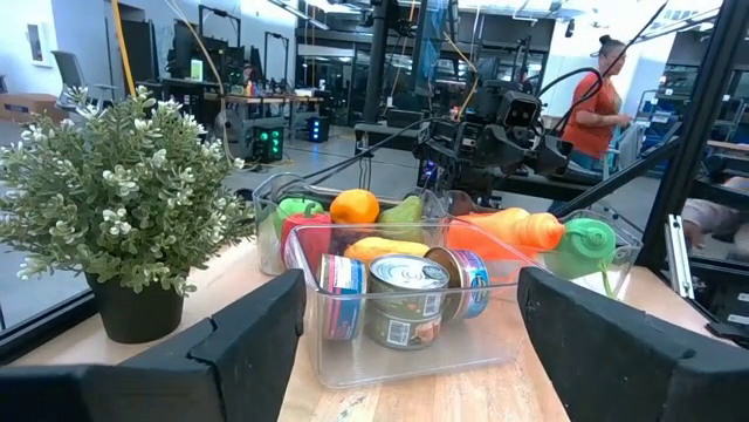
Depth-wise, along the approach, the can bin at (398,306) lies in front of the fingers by 0.177 meters.
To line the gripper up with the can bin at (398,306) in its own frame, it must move 0.126 meters down.
